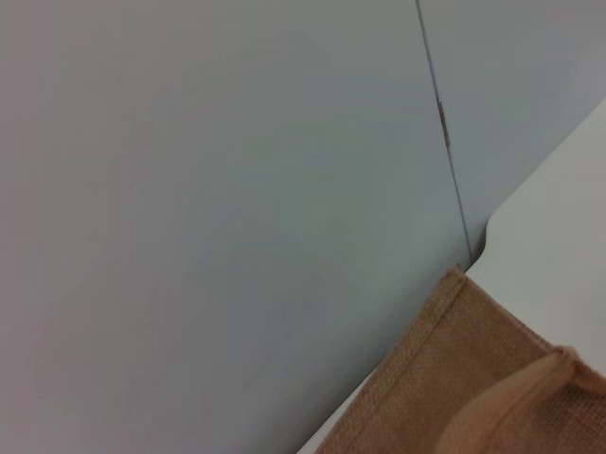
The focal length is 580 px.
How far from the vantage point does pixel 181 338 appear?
38.4 cm

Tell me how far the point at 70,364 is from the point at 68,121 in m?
0.14

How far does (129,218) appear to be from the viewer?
33.1 centimetres

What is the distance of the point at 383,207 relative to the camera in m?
0.47

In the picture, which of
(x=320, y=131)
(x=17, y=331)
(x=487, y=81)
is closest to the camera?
(x=17, y=331)

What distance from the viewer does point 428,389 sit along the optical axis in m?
0.49

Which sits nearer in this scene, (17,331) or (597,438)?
(17,331)

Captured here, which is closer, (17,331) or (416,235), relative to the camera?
(17,331)

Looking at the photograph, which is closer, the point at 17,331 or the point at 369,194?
the point at 17,331

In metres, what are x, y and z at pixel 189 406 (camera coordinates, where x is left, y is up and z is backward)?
(0.076, -0.126, -0.411)

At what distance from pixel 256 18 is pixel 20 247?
18.3 centimetres

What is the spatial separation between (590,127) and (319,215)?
382 millimetres

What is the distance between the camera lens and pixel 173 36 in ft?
1.03

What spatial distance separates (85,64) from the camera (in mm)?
291

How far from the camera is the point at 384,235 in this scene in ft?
1.59

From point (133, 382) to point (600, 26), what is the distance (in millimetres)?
563

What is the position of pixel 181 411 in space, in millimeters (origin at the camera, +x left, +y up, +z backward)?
(81, -129, -408)

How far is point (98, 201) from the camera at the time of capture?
1.038 feet

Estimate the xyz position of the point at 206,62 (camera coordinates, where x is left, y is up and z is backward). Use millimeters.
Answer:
(51, 95, -330)

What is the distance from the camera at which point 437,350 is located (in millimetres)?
507

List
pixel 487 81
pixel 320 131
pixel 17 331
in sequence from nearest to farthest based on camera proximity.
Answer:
pixel 17 331
pixel 320 131
pixel 487 81

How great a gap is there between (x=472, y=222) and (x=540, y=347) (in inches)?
5.55

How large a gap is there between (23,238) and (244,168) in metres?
0.14
